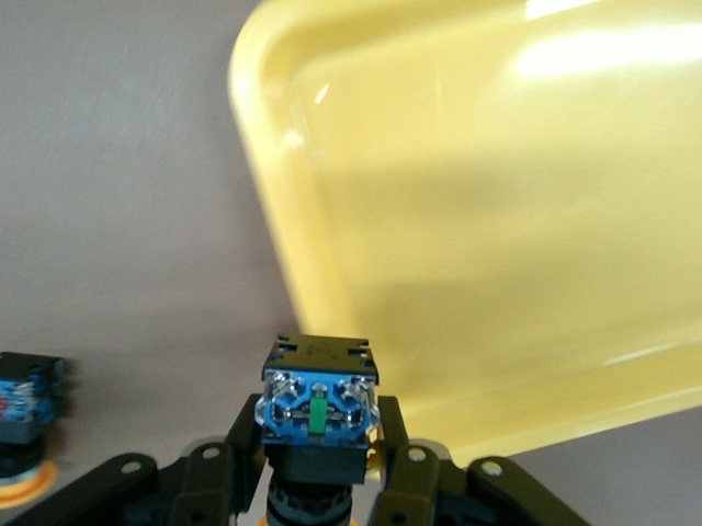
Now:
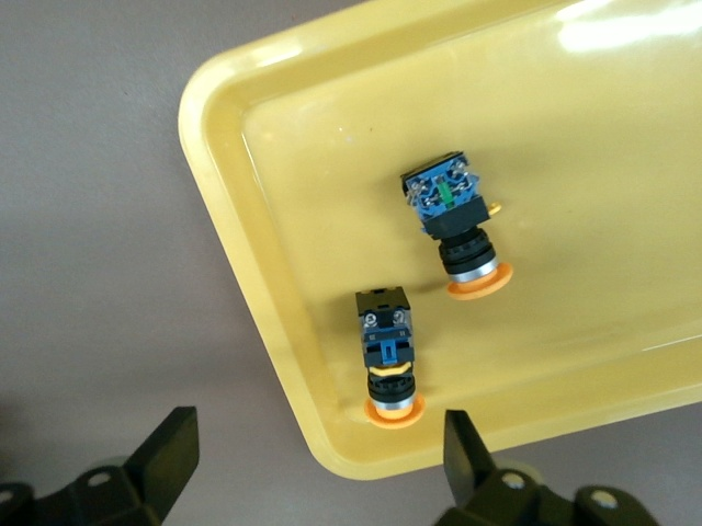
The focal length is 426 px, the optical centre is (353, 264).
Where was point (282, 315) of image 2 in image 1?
[330, 294]
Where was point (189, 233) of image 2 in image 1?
[222, 203]
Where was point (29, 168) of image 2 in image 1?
[37, 120]
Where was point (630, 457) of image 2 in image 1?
[672, 453]
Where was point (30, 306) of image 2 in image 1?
[24, 286]
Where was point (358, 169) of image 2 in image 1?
[415, 136]
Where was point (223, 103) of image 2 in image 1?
[281, 49]
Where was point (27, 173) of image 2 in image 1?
[35, 127]
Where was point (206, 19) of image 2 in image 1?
out of view
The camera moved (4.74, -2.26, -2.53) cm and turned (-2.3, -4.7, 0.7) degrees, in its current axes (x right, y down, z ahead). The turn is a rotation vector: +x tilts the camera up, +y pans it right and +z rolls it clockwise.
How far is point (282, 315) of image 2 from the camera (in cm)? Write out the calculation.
In image 1: (330, 294)
Lens distortion: small
Corrected for the turn = (330, 294) rotated by (2.3, 4.7, -0.7) degrees = (365, 277)
Disparity in x = 365 - 282 = 83 px
Pixels from centre = 365 - 353 = 12 px
Depth = (focal length * move right - pixels from centre * move ahead) / disparity = (426 * 4.74 - 12 * (-2.53)) / 83 = (2019.24 - (-30.36)) / 83 = 2049.6 / 83 = 24.7 cm
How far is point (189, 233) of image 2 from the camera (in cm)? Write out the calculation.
In image 1: (222, 203)
Lens distortion: small
Corrected for the turn = (222, 203) rotated by (2.3, 4.7, -0.7) degrees = (258, 188)
Disparity in x = 258 - 189 = 69 px
Pixels from centre = 258 - 353 = -95 px
Depth = (focal length * move right - pixels from centre * move ahead) / disparity = (426 * 4.74 - (-95) * (-2.53)) / 69 = (2019.24 - 240.35) / 69 = 1778.89 / 69 = 25.8 cm
